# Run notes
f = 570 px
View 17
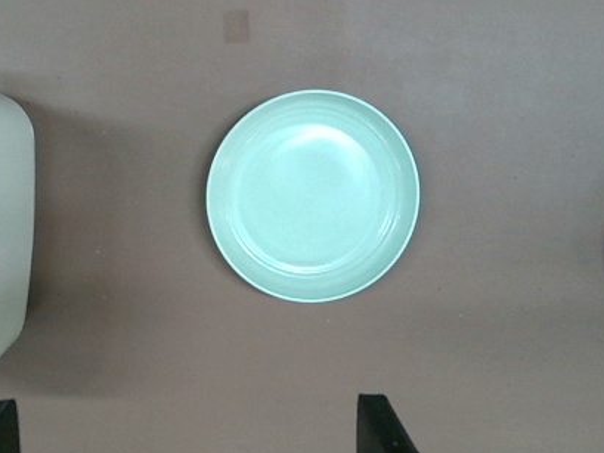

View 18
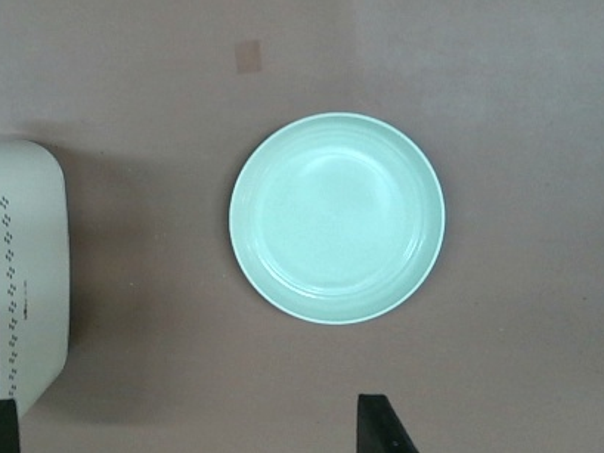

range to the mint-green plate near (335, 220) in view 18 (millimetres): 548
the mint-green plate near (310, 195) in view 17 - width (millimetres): 201
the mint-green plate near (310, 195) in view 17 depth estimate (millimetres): 546
